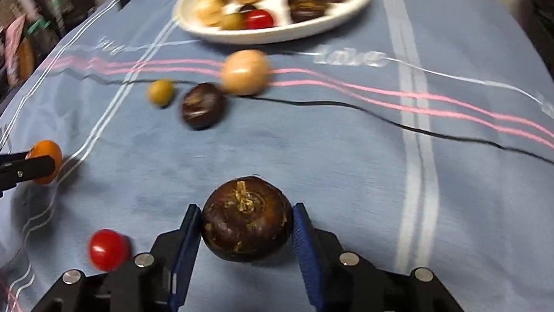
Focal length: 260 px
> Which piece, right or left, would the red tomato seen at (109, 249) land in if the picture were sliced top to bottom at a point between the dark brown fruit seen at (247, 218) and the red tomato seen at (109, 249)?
left
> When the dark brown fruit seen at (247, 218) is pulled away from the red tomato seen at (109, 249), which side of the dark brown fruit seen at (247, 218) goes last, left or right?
left
